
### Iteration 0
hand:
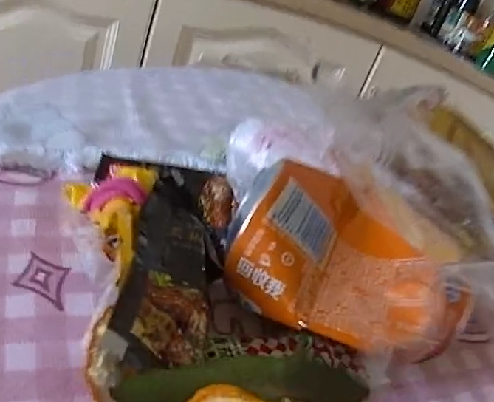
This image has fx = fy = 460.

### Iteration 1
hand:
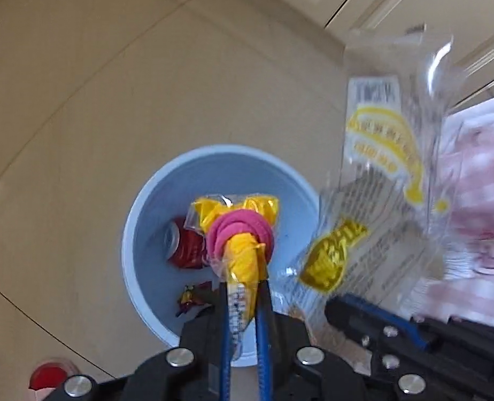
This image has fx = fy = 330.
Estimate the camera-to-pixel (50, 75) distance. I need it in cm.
I'd estimate 57.1 cm.

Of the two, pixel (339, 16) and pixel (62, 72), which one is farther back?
Pixel (339, 16), I'd say.

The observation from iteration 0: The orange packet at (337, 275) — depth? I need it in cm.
About 17.5 cm.

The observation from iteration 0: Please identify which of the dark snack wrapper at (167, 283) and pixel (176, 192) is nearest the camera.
The dark snack wrapper at (167, 283) is closest.

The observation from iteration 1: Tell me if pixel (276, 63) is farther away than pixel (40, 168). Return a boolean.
true

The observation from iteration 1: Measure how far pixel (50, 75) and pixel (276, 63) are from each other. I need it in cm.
Somewhere around 54.3 cm.

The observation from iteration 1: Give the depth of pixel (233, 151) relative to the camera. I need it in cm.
About 37.4 cm from the camera.

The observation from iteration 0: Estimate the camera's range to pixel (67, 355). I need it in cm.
It's 14.8 cm away.

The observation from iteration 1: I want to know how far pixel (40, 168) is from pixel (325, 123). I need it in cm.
64.7 cm

